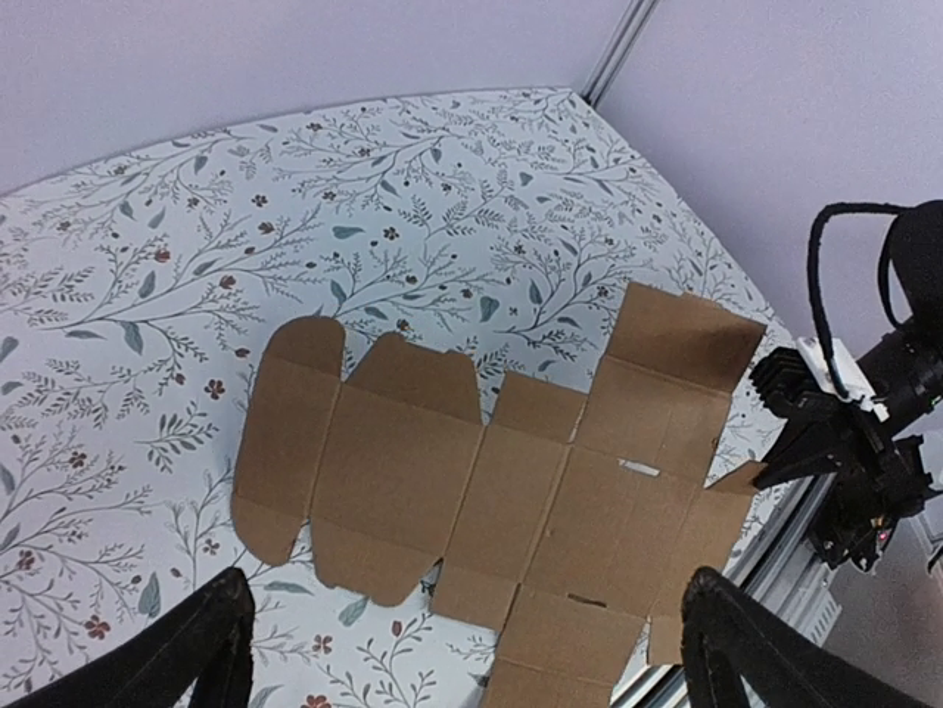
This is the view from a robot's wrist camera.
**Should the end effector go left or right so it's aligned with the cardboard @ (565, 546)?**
right

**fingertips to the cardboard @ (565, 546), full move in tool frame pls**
right 0.066 meters, then down 0.173 meters, then forward 0.174 meters

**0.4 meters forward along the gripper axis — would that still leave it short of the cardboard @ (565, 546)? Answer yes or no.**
no

